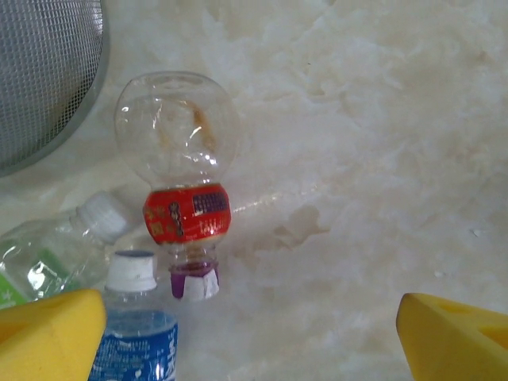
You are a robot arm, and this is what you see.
**Would turning the camera left reduce the error in centring the green label at 40,262?
(A) yes (B) no**
(A)

**Which way should a virtual pan shift the view, right or left, so that the green label at 40,262 drifts toward the centre?
(A) left (B) right**
(A)

